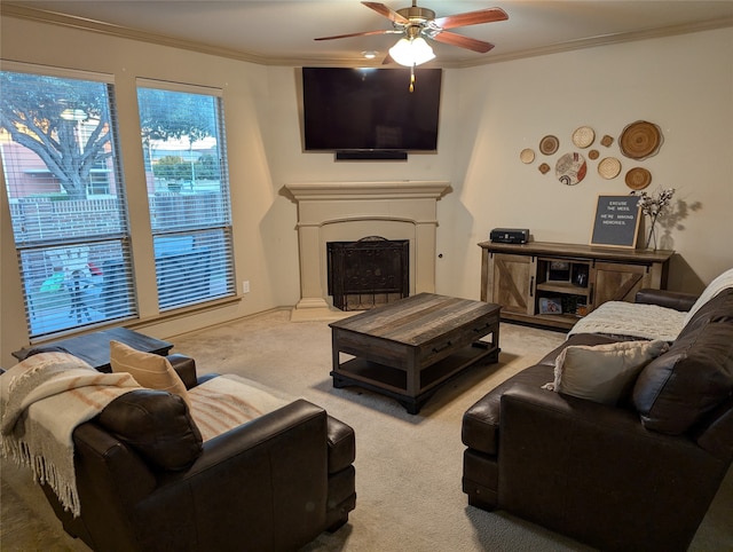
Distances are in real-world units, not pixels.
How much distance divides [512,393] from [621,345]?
475mm

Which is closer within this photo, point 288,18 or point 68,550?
point 68,550

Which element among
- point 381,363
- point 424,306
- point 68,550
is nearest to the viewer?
point 68,550

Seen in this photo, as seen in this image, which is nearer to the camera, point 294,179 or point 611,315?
point 611,315

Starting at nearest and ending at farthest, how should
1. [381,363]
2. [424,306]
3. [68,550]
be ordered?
[68,550]
[381,363]
[424,306]

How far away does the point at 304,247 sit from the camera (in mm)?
5430

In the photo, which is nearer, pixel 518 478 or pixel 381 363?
pixel 518 478

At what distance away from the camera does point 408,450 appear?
274 cm

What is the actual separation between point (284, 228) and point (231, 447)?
399 centimetres

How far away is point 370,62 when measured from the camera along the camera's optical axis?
208 inches

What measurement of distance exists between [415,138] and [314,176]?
117 centimetres

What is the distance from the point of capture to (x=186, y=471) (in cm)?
154

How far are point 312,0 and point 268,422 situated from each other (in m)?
2.90

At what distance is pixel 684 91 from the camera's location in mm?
4195

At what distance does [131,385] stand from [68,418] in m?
0.23

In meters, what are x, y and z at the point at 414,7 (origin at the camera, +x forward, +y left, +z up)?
(3.06, -0.29, 1.65)

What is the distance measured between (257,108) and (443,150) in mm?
2050

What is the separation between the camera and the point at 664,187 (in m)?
4.39

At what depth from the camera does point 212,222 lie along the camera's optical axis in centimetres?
488

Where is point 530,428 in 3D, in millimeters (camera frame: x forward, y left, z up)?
(1991, -658, -612)

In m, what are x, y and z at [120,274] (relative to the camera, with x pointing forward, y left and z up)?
(4.21, 2.08, 0.01)

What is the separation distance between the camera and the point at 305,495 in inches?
73.7

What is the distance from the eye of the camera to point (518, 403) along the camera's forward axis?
201 centimetres
